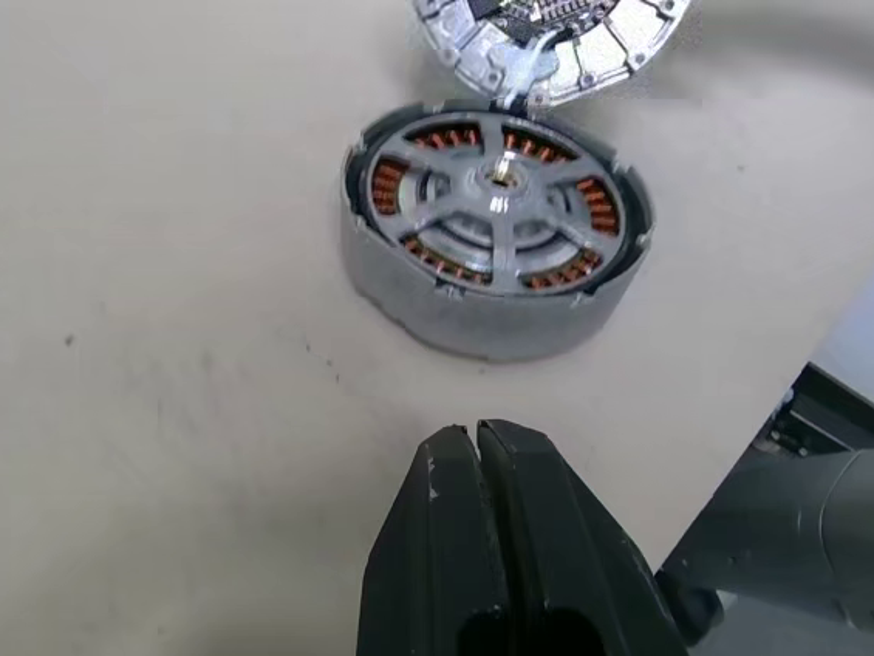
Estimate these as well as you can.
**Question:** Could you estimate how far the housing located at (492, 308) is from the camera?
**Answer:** About 15.1 centimetres from the camera.

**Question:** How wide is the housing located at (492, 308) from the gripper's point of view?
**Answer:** I'd put it at 8.1 centimetres.

